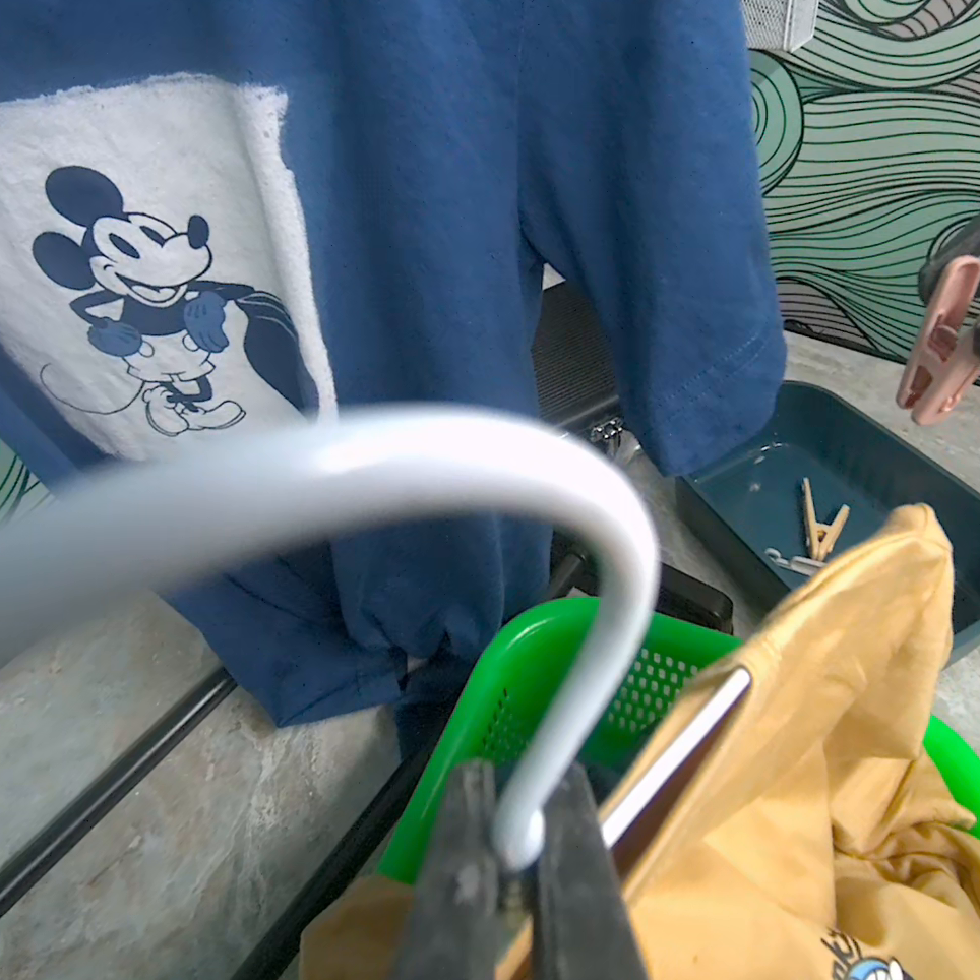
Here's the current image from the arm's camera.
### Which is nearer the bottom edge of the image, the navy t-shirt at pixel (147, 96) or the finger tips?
the finger tips

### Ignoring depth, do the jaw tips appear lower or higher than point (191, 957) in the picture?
higher

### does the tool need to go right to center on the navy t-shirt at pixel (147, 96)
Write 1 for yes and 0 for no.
0

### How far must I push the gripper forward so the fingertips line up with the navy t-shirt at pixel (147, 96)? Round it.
roughly 8 in

